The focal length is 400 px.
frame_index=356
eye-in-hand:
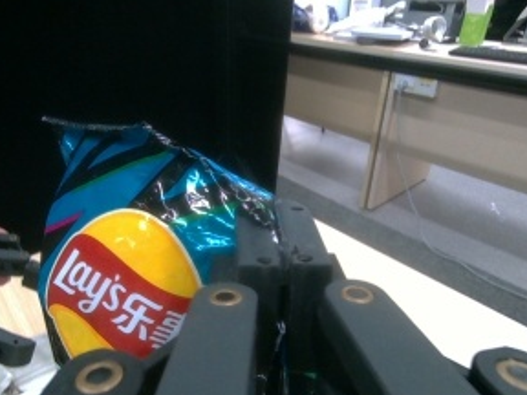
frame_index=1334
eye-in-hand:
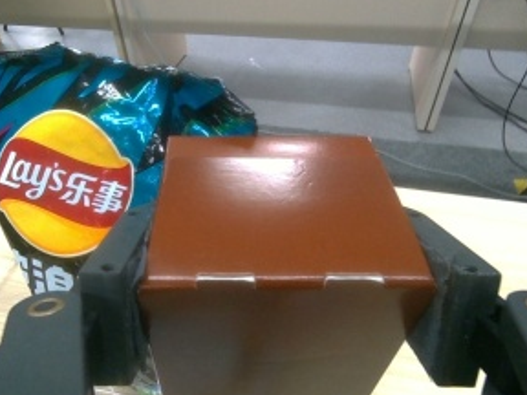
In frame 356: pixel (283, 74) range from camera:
4.7 feet.
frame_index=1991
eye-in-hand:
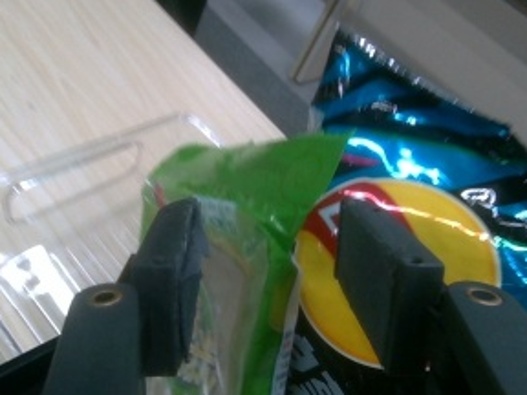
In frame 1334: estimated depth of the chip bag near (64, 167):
0.5 feet.
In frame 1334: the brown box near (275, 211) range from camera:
0.3 feet.
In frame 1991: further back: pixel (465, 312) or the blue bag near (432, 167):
The blue bag near (432, 167).
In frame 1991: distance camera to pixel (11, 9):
1.2 feet.
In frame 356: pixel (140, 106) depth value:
4.7 feet.
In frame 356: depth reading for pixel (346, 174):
7.6 feet.
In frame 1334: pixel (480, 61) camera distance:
6.5 feet.
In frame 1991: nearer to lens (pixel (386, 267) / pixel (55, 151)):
Pixel (386, 267).
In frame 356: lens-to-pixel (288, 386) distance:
0.3 feet.
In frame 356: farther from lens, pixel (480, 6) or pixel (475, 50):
Pixel (480, 6).
